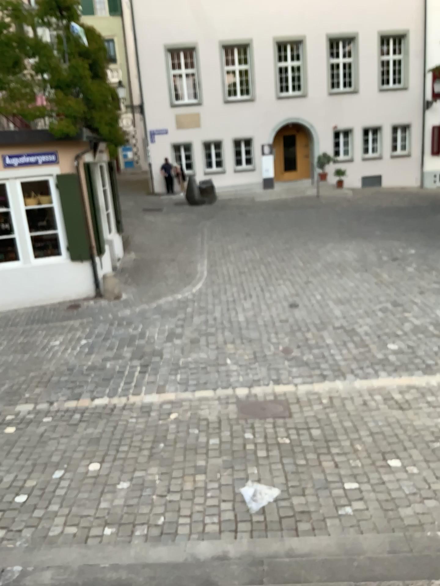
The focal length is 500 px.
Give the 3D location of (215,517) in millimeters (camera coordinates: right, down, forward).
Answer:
(-41, 1678, 3674)

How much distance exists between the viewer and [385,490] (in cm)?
388

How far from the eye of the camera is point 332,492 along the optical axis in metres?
3.89

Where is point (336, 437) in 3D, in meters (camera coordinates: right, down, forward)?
(1.07, 1.35, 4.57)

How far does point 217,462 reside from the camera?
4.36 m

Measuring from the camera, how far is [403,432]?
4547 millimetres

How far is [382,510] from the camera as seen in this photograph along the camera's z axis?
3650mm

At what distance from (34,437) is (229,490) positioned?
6.98 feet

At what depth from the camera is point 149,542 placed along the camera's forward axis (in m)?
3.38

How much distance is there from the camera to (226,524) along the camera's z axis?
141 inches

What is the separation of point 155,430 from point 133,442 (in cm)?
26

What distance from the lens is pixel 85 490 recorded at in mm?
4102

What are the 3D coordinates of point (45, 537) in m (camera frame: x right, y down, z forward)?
(-1.24, 1.74, 3.50)

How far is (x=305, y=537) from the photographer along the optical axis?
3.32 meters
